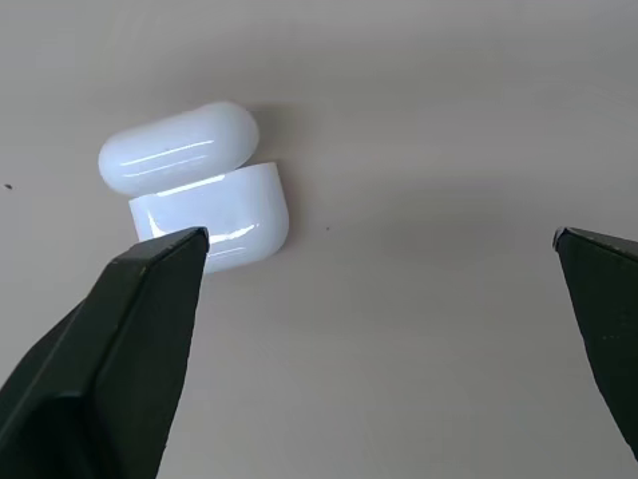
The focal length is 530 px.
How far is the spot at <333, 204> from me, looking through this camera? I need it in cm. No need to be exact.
17 centimetres
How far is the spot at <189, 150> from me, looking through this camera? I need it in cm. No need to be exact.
15 centimetres
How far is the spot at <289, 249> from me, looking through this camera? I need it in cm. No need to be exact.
17 centimetres
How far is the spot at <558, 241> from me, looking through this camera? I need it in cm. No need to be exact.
10 centimetres
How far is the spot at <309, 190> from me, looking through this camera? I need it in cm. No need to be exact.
17 centimetres
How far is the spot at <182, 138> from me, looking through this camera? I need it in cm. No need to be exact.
15 centimetres
